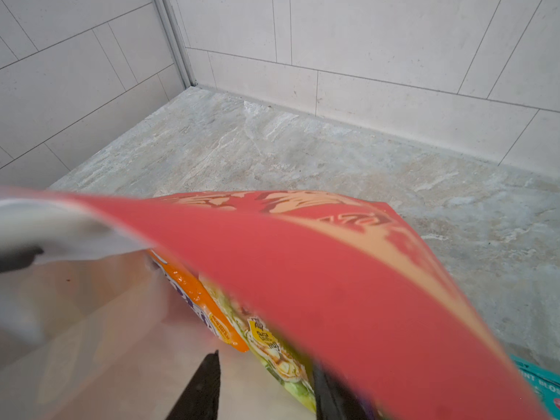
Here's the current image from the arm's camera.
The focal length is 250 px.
Q: Find the tabletop. Give the pixel, then the depth in inches.
A: (307, 150), 18.5 inches
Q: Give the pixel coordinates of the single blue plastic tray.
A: I can't find the single blue plastic tray in this picture.
Q: How far back from the lens is point (493, 143)?
A: About 16.2 inches.
